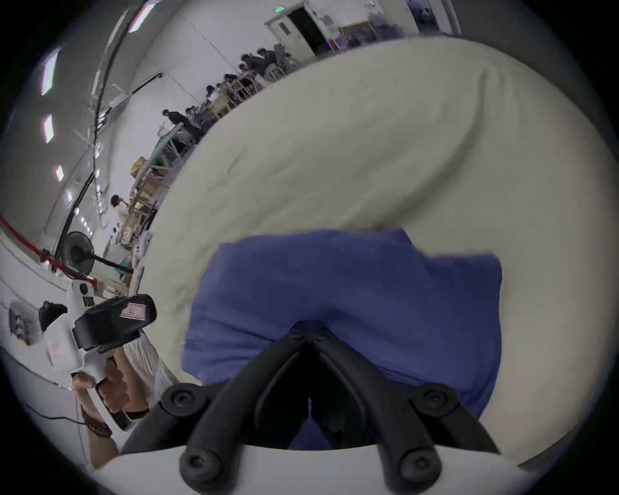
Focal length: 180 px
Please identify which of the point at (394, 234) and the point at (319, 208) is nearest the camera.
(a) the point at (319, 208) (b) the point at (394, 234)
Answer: (b)
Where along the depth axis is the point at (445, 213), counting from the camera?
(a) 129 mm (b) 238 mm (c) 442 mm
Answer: (a)
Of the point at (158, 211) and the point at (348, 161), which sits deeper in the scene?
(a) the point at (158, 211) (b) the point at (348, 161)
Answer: (a)
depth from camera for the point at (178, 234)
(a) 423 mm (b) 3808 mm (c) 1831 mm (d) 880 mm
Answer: (a)
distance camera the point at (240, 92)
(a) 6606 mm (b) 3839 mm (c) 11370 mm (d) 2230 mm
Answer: (b)
